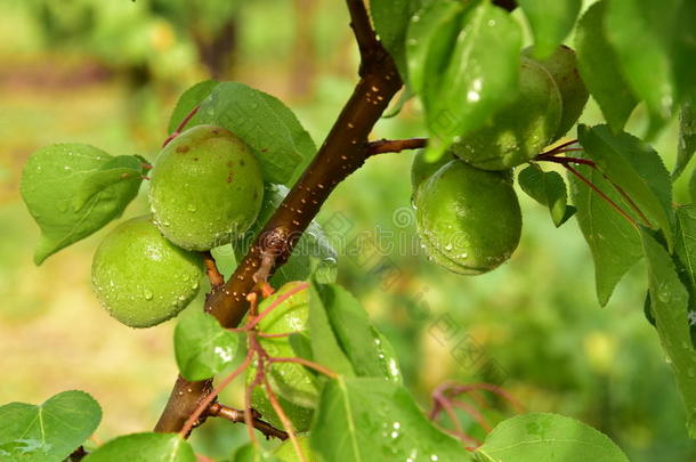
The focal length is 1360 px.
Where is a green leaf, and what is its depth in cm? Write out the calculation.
Pixel: (604, 232)
Endpoints: (585, 165), (608, 300)
Size in the image = √((608 - 585)² + (300 - 165)²) = 137 px
Physical size ≈ 4.2 cm
Distance = focal length · physical size / size in the image = 1360 · 4.2 / 137 = 41.7 cm
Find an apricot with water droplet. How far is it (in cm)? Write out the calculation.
Pixel: (205, 188)
Endpoints: (186, 249), (224, 129)
Size in the image = √((224 - 186)² + (249 - 129)²) = 126 px
Physical size ≈ 3.8 cm
Distance = focal length · physical size / size in the image = 1360 · 3.8 / 126 = 41.0 cm
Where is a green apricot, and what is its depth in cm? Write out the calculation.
Pixel: (286, 373)
Endpoints: (284, 285), (297, 430)
Size in the image = √((297 - 284)² + (430 - 285)²) = 146 px
Physical size ≈ 4.0 cm
Distance = focal length · physical size / size in the image = 1360 · 4.0 / 146 = 37.3 cm
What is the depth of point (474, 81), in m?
0.313
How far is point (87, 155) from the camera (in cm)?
44.5
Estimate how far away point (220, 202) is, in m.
0.414
